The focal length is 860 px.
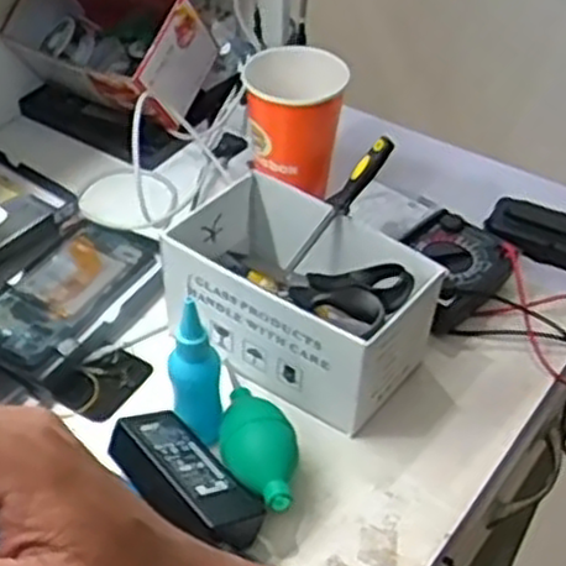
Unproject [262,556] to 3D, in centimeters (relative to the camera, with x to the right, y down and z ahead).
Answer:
(-1.3, 17.3, 53.4)

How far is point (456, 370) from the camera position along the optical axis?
25.88 inches

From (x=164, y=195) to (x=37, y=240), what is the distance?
0.449 ft

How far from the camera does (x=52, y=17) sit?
2.910 feet

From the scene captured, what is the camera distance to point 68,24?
88.5 cm

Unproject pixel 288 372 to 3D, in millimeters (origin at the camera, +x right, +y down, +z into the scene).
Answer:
(4, 63, 606)

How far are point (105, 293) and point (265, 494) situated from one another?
0.785 feet

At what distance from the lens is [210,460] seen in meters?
0.554

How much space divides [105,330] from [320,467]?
0.201 metres

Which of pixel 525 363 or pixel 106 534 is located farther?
pixel 525 363

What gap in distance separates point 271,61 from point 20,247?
0.265 meters

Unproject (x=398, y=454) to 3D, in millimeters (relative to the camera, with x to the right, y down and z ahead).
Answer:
(79, 119, 595)

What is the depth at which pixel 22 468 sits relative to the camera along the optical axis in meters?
0.263

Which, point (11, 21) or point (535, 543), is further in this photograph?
point (535, 543)

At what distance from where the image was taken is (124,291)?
0.681m

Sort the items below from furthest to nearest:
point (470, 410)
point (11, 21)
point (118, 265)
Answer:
point (11, 21) → point (118, 265) → point (470, 410)

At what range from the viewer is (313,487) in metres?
0.573

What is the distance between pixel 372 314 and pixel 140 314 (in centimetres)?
20.1

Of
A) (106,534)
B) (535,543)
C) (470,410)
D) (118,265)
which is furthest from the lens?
(535,543)

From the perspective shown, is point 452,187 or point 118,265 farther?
point 452,187

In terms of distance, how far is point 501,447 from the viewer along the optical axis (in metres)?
0.603

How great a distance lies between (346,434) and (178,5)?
0.421 m

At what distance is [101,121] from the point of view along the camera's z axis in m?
0.878
